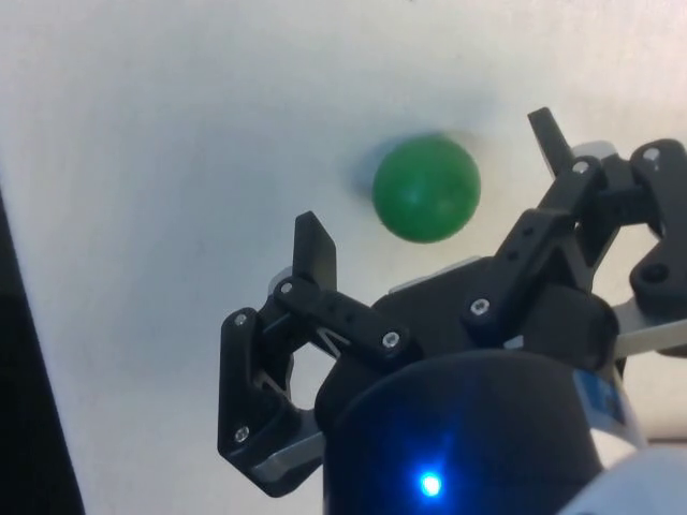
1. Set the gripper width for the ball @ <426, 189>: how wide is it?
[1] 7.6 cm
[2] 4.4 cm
[2]
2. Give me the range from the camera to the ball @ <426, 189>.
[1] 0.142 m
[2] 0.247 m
[2]
